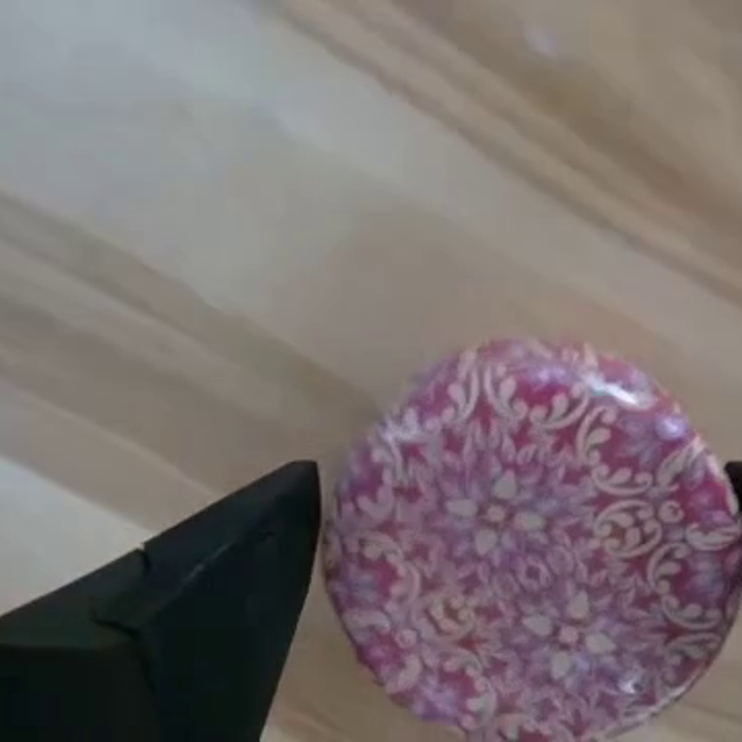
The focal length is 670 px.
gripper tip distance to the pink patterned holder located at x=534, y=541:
1.6 centimeters
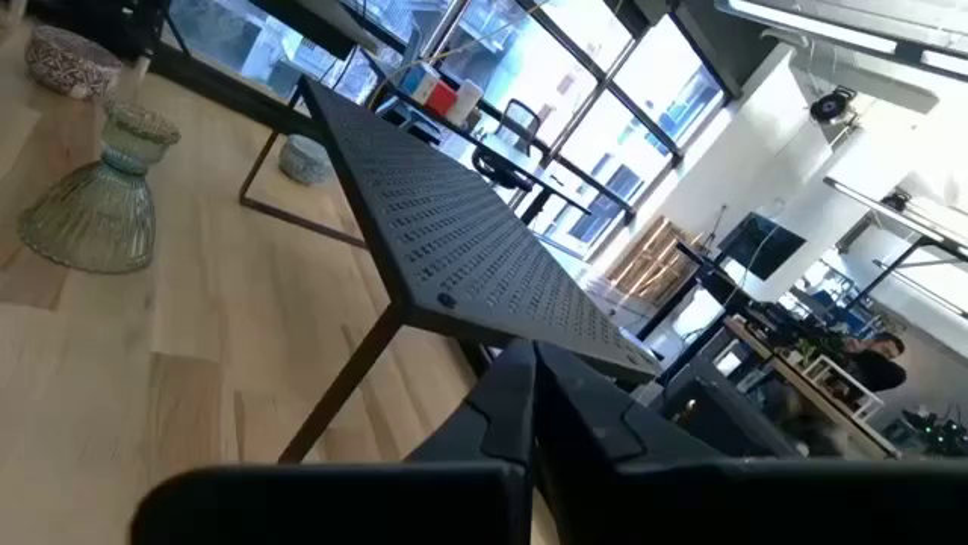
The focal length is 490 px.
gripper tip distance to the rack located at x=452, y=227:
23.0 centimeters
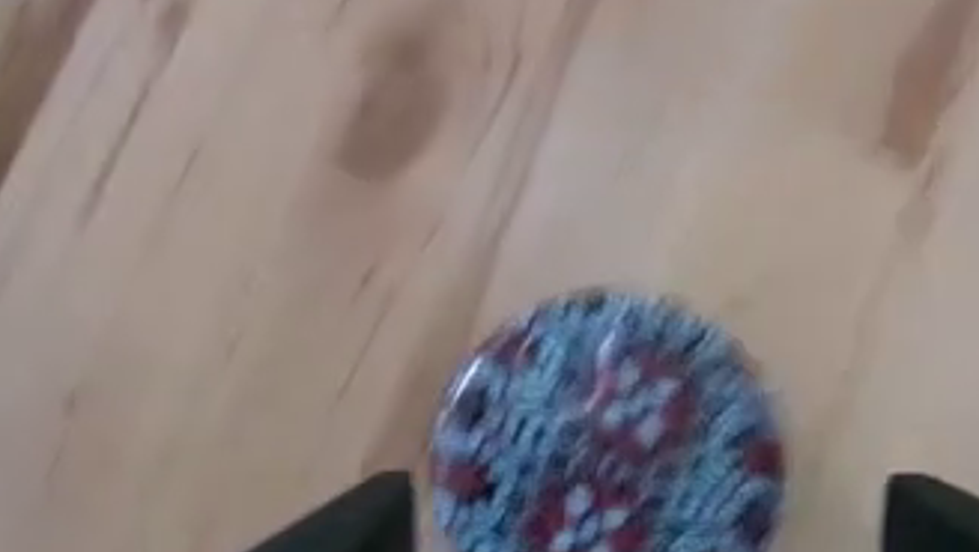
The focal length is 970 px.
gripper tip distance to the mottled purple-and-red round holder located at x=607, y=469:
5.1 centimeters
